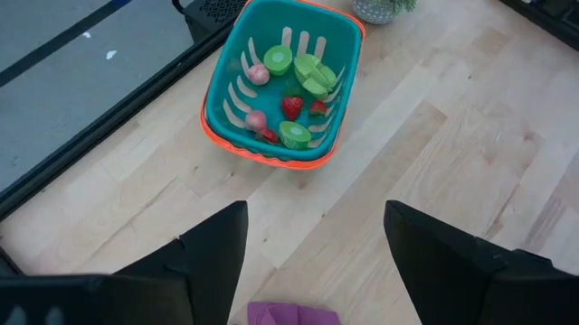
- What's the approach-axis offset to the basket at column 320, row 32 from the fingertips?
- I'd say 36.5 cm.
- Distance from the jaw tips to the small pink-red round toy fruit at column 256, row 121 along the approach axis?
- Estimated 30.6 cm.
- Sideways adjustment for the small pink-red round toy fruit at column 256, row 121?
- 6.0 cm left, roughly.
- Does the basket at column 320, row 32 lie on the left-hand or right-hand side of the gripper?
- The basket at column 320, row 32? right.
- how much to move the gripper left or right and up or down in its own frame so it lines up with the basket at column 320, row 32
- You'd move 3.0 cm right and 9.3 cm up.
